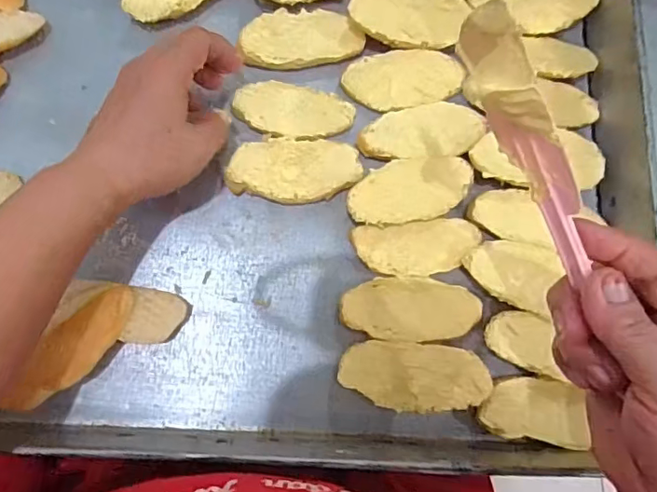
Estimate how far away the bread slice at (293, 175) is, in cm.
37.5
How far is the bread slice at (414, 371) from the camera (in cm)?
34.4
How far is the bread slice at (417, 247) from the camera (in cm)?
36.8
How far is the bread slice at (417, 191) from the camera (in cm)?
36.5
